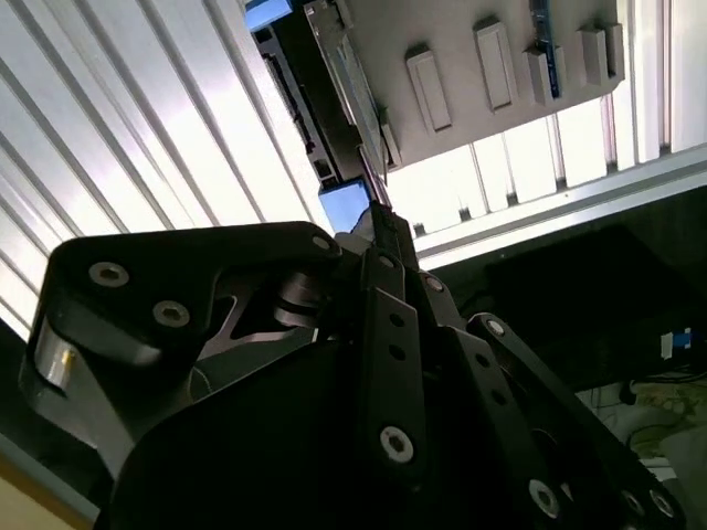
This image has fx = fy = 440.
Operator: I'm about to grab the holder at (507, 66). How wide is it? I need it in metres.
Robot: 0.019 m
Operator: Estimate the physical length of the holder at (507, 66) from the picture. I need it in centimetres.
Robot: 5.2 cm
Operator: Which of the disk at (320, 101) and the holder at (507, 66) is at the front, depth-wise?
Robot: The disk
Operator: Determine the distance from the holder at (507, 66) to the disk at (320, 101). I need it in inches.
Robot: 7.0 in
